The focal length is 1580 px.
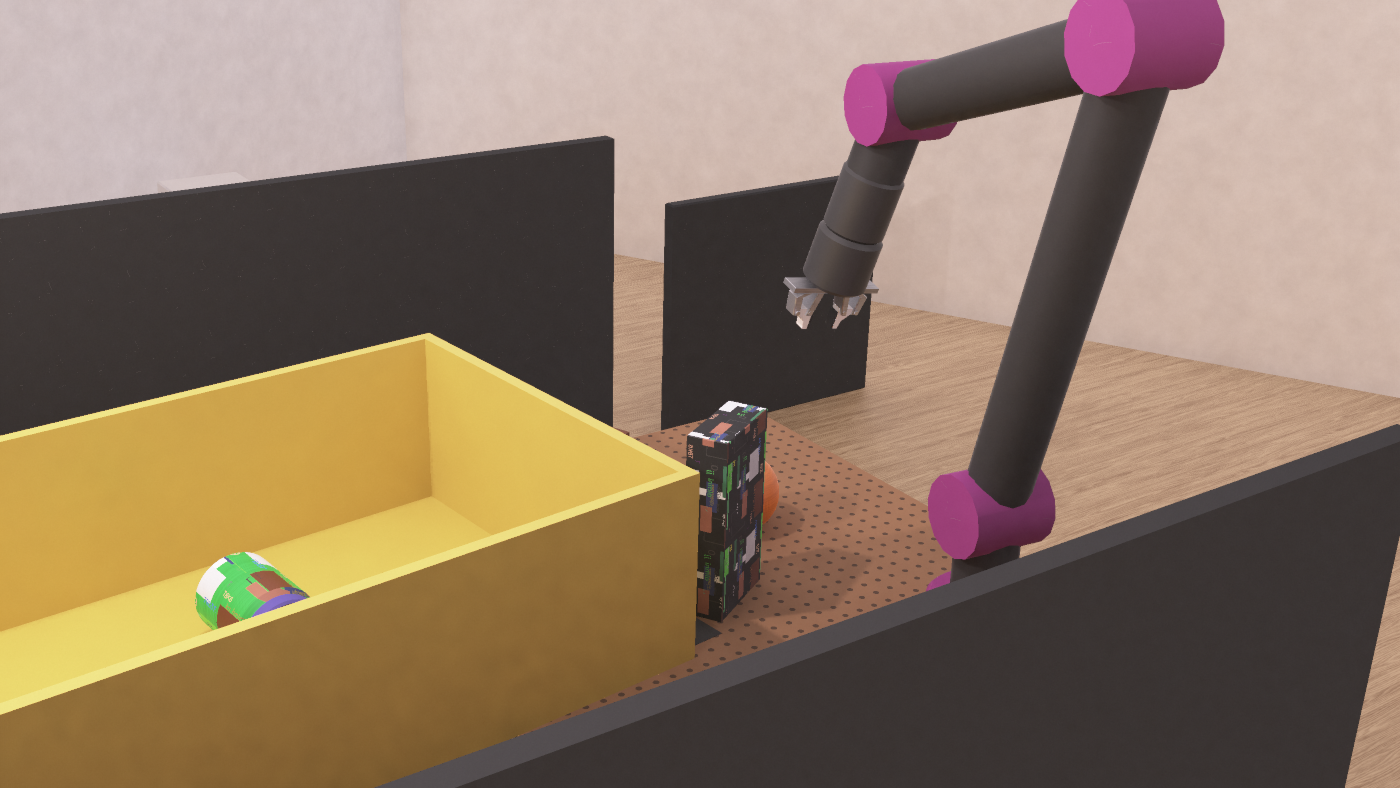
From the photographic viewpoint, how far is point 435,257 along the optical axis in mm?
1874

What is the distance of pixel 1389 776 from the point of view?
262.0 centimetres

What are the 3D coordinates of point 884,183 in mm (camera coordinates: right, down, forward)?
(168, -192, 1438)

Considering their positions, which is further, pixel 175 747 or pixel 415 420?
pixel 415 420

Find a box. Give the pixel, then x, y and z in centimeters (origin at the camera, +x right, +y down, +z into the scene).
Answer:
[728,505], at (2.4, 9.4, 132.8)

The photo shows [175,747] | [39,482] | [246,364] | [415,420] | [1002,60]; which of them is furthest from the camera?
[246,364]

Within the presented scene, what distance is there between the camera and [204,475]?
1398 mm

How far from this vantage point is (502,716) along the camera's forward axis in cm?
118.6

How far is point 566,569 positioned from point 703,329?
2601mm

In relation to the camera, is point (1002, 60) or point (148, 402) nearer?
point (1002, 60)

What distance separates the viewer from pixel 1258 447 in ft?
12.664

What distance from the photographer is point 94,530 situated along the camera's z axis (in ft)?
4.411

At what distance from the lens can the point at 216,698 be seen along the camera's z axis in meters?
1.013

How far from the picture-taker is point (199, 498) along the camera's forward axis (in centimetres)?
140.2

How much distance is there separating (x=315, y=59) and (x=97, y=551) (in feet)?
12.570

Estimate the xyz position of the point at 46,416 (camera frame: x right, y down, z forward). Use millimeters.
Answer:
(-691, 24, 1669)

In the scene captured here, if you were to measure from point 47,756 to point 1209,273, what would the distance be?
12.612 ft

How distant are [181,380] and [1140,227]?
3196mm
